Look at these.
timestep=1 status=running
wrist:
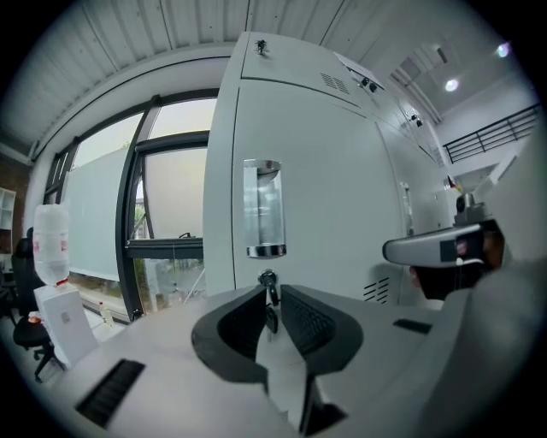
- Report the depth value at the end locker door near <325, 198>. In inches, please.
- roughly 5.9 inches
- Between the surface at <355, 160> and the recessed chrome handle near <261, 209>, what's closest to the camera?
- the recessed chrome handle near <261, 209>
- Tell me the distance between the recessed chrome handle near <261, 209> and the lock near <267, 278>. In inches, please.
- roughly 2.8 inches
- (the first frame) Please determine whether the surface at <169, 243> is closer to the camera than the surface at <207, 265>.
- no
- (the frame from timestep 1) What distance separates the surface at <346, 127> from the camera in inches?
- roughly 6.9 inches
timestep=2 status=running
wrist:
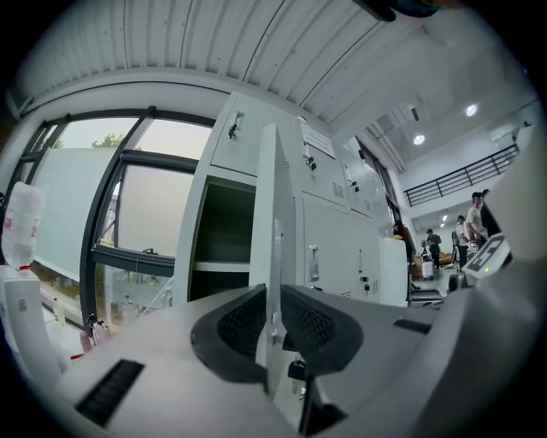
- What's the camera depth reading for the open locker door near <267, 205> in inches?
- roughly 5.3 inches
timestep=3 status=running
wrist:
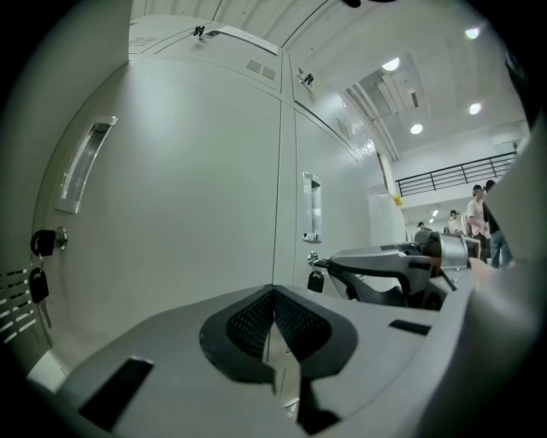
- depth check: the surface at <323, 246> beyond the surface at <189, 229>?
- yes
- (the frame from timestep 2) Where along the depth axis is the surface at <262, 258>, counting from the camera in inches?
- roughly 4.8 inches
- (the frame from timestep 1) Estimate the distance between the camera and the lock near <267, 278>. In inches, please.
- roughly 4.8 inches
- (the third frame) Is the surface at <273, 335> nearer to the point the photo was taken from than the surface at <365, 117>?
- yes
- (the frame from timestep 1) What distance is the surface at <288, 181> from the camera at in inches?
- roughly 5.6 inches
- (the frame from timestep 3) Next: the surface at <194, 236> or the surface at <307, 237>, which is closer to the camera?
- the surface at <194, 236>
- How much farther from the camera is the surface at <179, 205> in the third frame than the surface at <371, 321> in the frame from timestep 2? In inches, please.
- 2.4 inches
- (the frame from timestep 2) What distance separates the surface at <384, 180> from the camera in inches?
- roughly 144.1 inches
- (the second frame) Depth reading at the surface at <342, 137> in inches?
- roughly 54.2 inches
